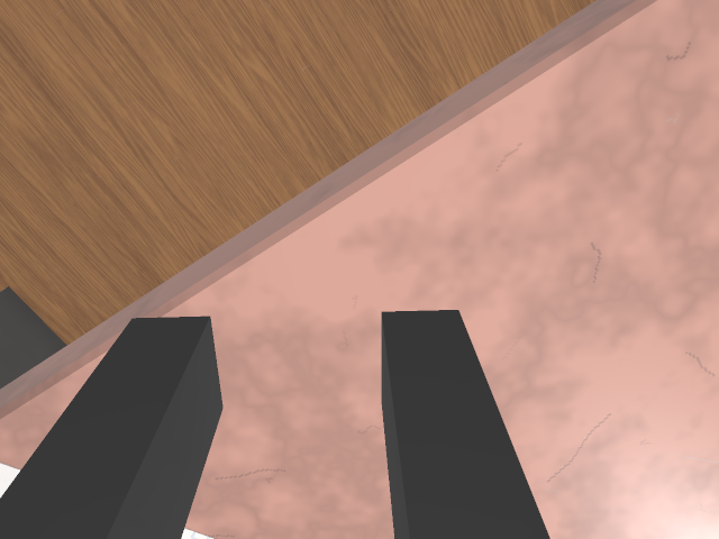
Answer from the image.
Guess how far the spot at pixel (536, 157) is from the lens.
12.8cm
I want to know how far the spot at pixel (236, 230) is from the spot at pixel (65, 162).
30.9cm
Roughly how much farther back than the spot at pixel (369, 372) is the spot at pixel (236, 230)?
86.8cm
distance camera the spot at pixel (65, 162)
96.4cm
